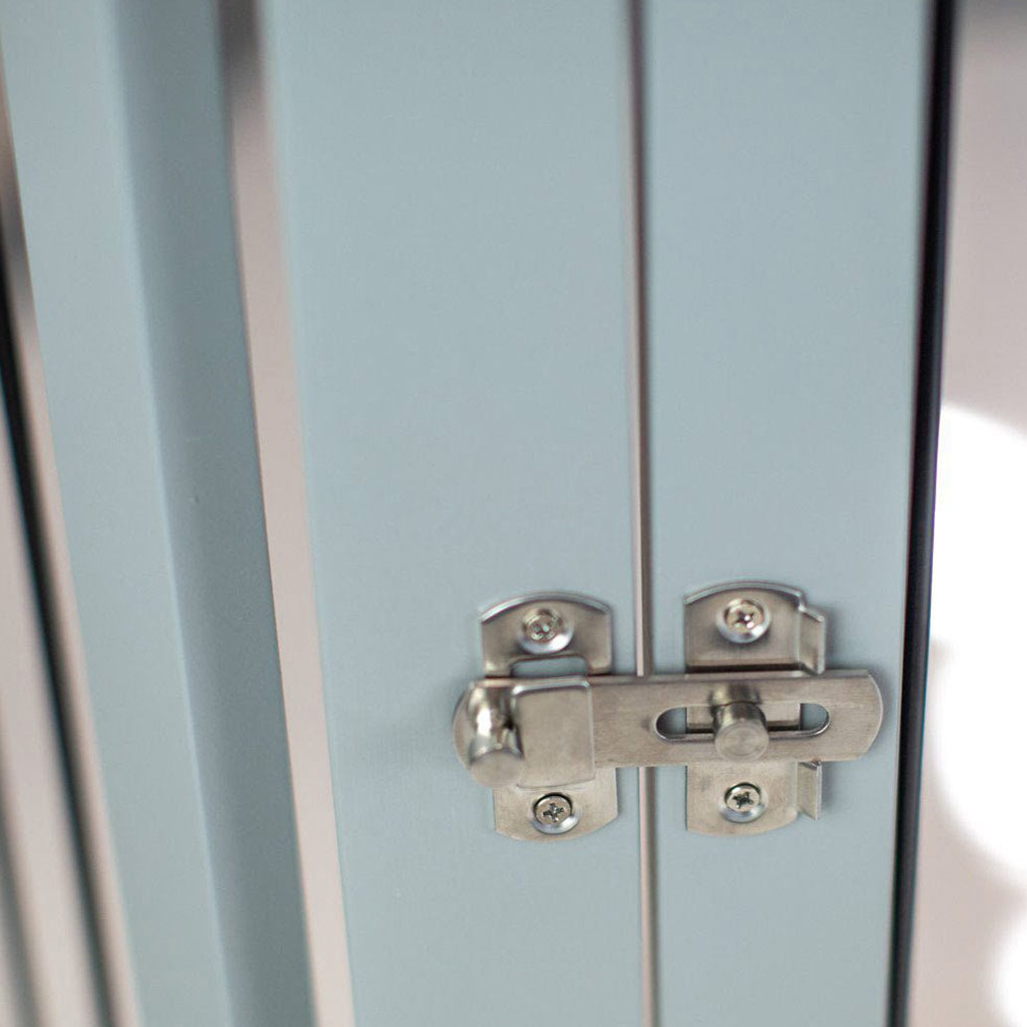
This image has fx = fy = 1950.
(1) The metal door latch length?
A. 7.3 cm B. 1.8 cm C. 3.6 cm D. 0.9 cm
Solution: A
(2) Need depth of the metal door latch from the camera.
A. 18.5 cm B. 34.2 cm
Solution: B
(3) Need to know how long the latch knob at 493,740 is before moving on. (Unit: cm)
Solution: 1.7 cm
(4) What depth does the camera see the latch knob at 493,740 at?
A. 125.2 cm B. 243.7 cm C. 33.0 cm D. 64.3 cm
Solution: C
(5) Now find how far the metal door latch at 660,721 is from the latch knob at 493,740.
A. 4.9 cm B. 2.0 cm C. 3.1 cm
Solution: C
